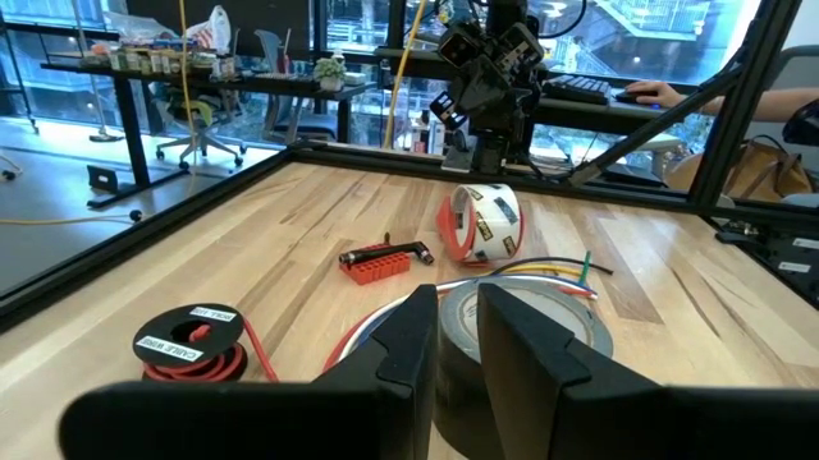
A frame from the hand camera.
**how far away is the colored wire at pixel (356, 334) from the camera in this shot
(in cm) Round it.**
34 cm

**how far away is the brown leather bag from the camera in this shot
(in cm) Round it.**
120 cm

